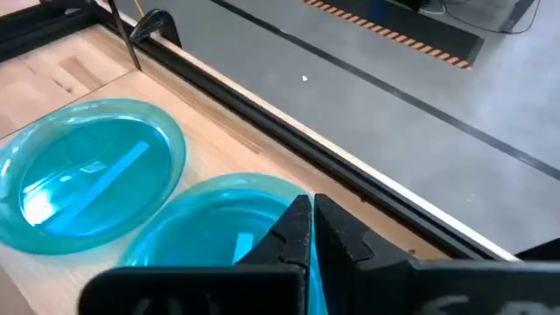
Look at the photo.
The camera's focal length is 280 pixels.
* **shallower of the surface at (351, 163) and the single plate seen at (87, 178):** The single plate seen at (87, 178).
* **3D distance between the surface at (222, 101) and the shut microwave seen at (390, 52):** Shut microwave not found.
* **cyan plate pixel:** (219, 218)
